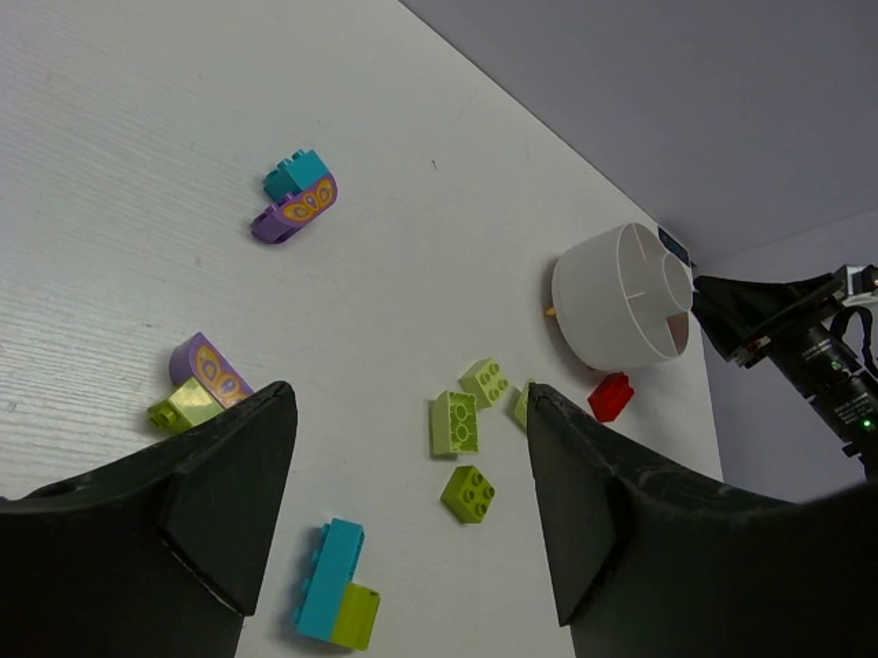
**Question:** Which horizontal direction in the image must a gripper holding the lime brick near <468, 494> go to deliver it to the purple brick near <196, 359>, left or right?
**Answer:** left

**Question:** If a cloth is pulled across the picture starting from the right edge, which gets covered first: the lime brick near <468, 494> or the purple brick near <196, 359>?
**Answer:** the lime brick

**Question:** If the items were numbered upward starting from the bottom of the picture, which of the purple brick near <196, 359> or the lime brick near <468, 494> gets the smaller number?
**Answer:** the lime brick

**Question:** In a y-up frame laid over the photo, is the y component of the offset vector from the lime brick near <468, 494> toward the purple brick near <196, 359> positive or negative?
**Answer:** positive

